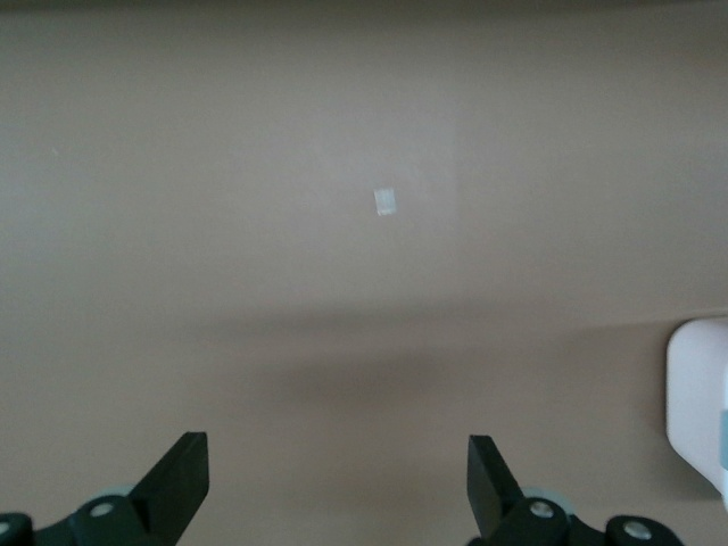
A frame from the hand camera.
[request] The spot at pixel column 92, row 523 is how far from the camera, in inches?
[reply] ~3.8 inches.
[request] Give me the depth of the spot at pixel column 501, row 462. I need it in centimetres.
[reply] ~13.0 centimetres.
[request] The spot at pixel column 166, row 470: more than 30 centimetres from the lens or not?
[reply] Nope.
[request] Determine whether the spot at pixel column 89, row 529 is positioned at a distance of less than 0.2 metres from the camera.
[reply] Yep.
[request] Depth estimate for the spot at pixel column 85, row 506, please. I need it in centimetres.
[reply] ~10.7 centimetres.
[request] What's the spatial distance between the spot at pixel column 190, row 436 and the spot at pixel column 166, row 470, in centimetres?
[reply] ~2.2 centimetres.
